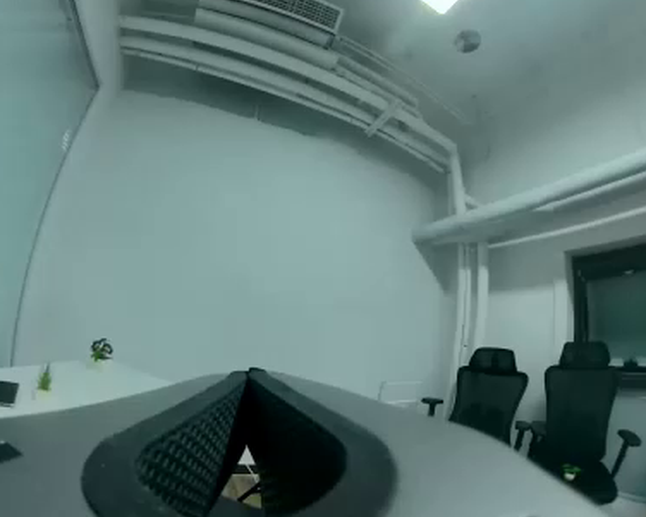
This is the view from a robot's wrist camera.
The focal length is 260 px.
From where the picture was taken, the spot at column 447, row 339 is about 2.530 meters away.
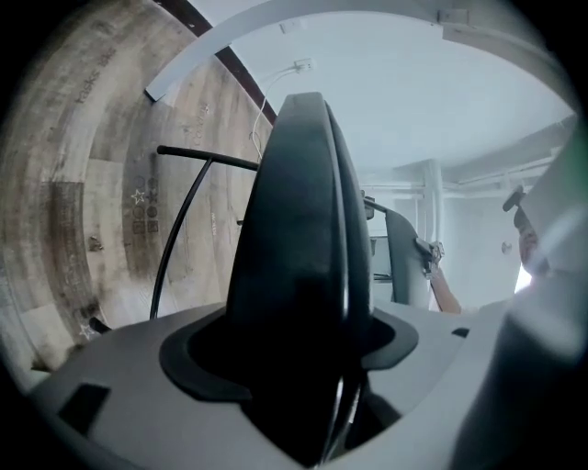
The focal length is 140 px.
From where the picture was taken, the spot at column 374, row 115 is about 0.806 meters away.
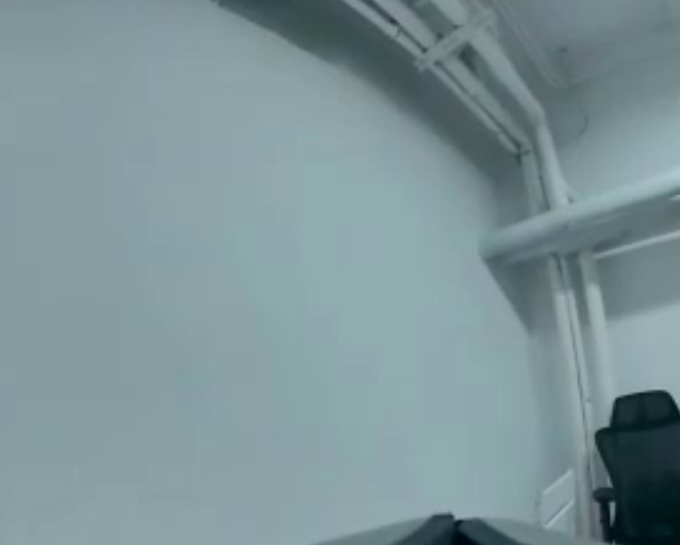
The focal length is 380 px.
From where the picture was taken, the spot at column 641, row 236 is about 1.792 meters away.
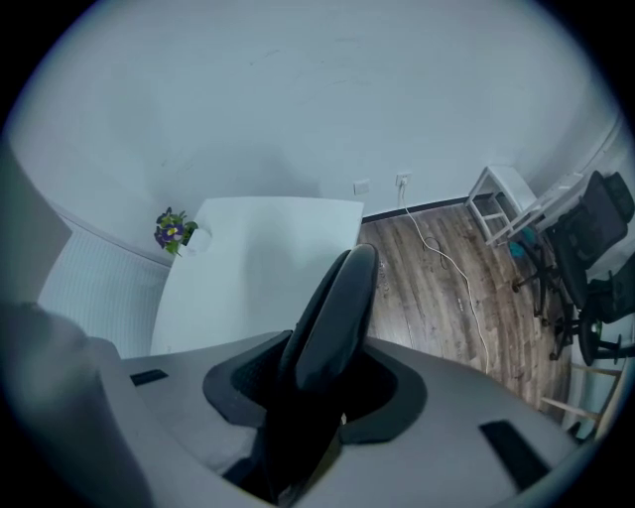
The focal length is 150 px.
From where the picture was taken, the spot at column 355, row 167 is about 0.659 meters away.
